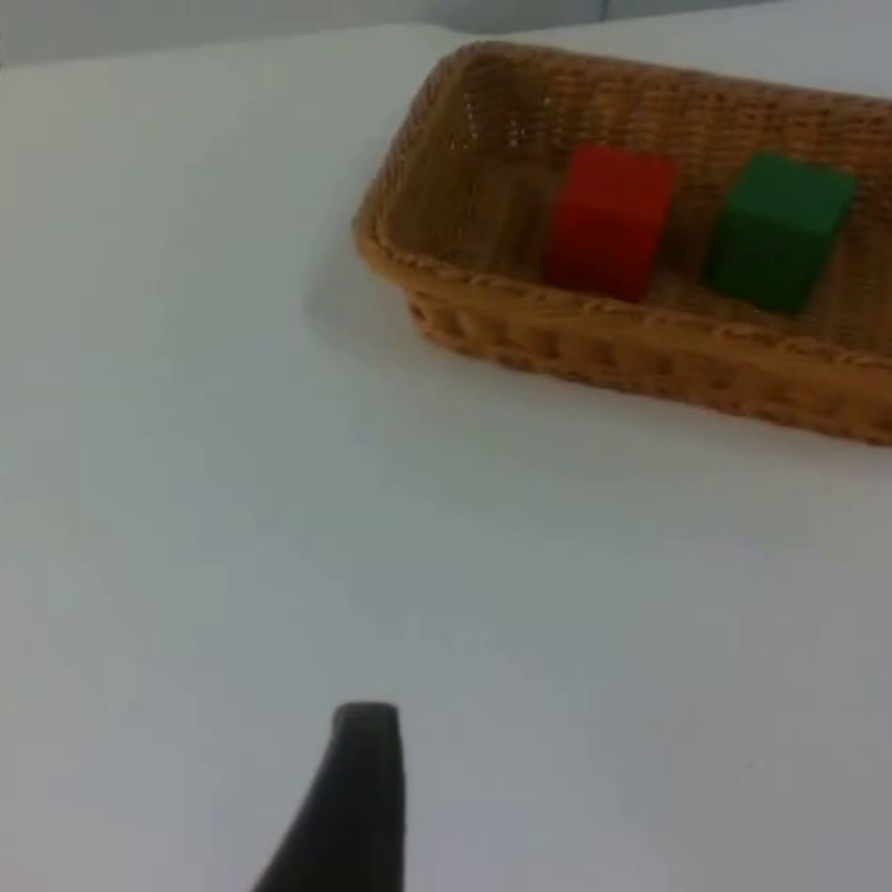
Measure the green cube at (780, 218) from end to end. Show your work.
Physical span ~ 6.6 cm
Edges: (749, 302), (801, 163)
Span in the image = sqrt((801 - 749)**2 + (302 - 163)**2) = 148 px
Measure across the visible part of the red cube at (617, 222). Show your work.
Physical span ~ 4.8 cm
Edges: (555, 205), (659, 234)
Span in the image = sqrt((659 - 555)**2 + (234 - 205)**2) = 108 px
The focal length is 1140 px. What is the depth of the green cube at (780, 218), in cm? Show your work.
Depth = focal length * physical span / span in the image = 1140 * 6.6 / 148 = 50.8 cm
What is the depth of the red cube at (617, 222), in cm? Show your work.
Depth = focal length * physical span / span in the image = 1140 * 4.8 / 108 = 50.7 cm
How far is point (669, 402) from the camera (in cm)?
52.2
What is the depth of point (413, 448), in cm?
51.0
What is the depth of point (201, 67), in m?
0.71
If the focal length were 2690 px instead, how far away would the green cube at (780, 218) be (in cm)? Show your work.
Depth = focal length * physical span / span in the image = 2690 * 6.6 / 148 = 120.0 cm
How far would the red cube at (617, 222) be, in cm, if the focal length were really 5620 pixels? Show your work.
Depth = focal length * physical span / span in the image = 5620 * 4.8 / 108 = 249.8 cm
